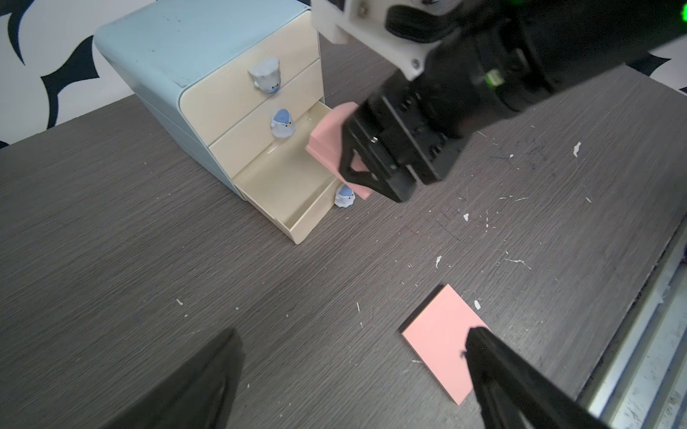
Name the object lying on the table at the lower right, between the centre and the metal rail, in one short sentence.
It is a flat pink square block.
Which is nearer to the camera, would you say: the drawer at pixel <178, 48> or pixel <471, 200>?
The drawer at pixel <178, 48>.
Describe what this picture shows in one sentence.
A black robot arm with a gripper holds a pink block by a small light blue and cream chest of drawers on a dark wood-grain surface, where another pink block lies.
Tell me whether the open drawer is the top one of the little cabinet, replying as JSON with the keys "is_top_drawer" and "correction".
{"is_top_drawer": false, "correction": "The open drawer is the bottom one."}
Who is nearer to the camera, pixel <602, 149> or pixel <199, 218>?
Pixel <199, 218>.
